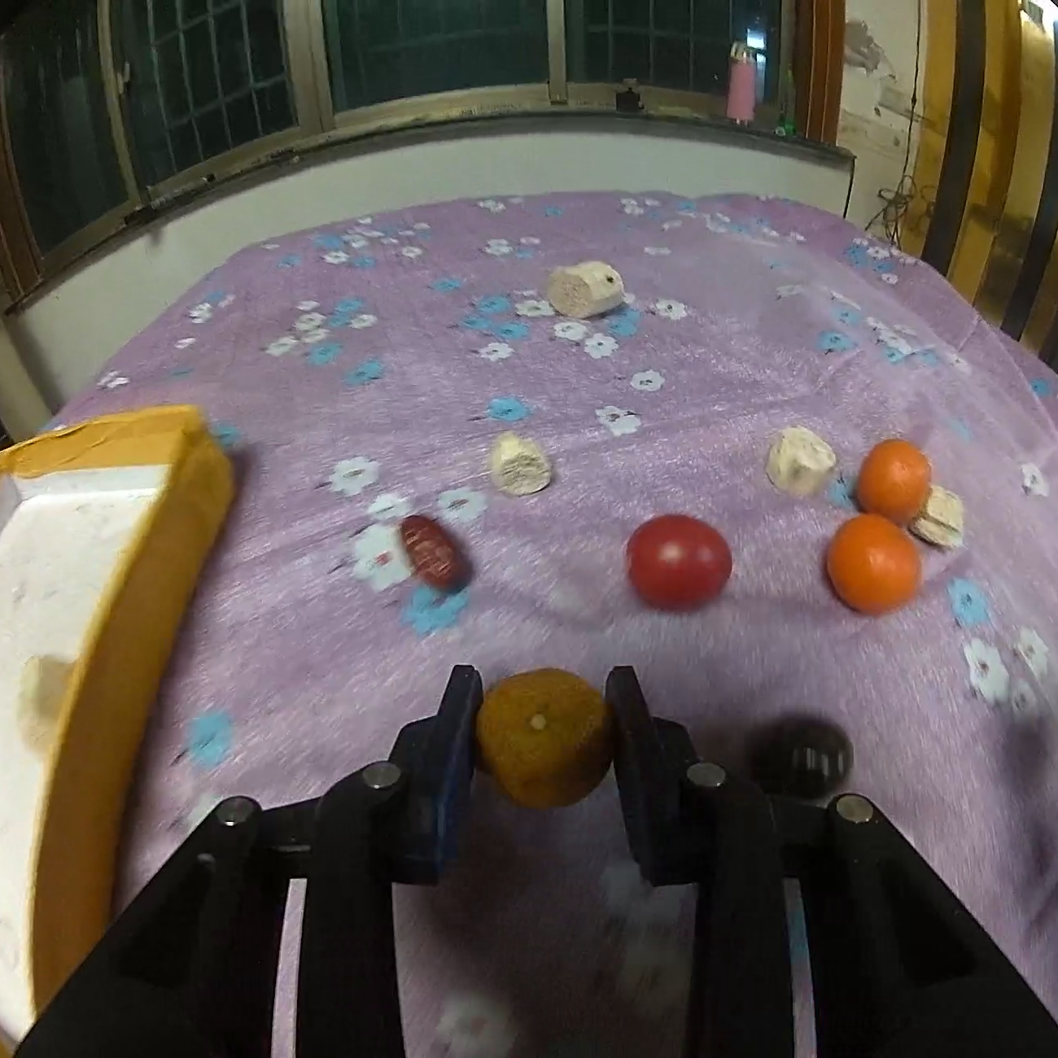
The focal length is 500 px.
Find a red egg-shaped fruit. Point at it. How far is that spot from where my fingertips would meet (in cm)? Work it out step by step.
Where the fingertips would meet: at (542, 681), depth ≈ 13.1 cm
Red egg-shaped fruit: at (677, 560), depth ≈ 13.5 cm
Forward = object depth − fingertip depth = 13.5 − 13.1 = 0.4 cm
Right of the fingertips ≈ 3.7 cm
Down from the fingertips ≈ -3.2 cm
Distance = √(forward² + right² + down²) = √(0.4² + 3.7² + (-3.2)²) = 4.9 cm
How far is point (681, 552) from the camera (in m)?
0.135
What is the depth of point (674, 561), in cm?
13.5
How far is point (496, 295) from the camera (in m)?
0.301
